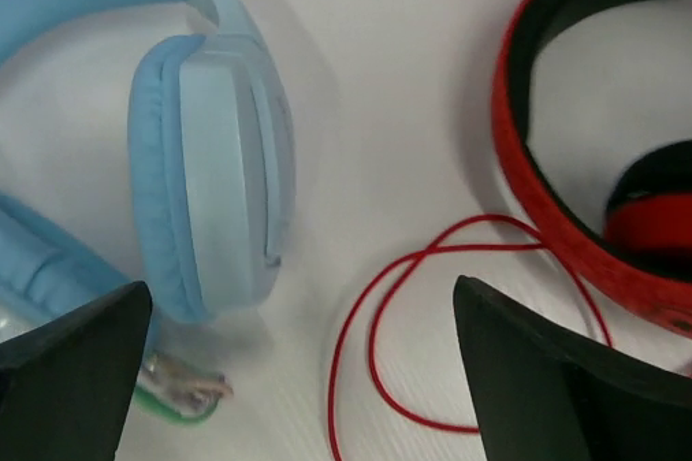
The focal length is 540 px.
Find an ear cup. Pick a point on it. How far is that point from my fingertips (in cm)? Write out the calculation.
Where the fingertips would meet: pixel (300, 291), depth: about 14.9 cm
Ear cup: pixel (157, 170), depth: about 18.7 cm
Ahead = object depth - fingertip depth = 18.7 - 14.9 = 3.8 cm
Right of the fingertips: about -5.1 cm
Down from the fingertips: about -3.7 cm
Straight-line distance = sqrt(ahead^2 + right^2 + down^2) = sqrt(3.8^2 + (-5.1)^2 + (-3.7)^2) = 7.4 cm
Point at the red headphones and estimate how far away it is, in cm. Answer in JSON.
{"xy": [670, 257], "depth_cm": 19.2}
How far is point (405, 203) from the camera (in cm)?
26.7
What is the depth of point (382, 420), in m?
0.25
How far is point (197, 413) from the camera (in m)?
0.24
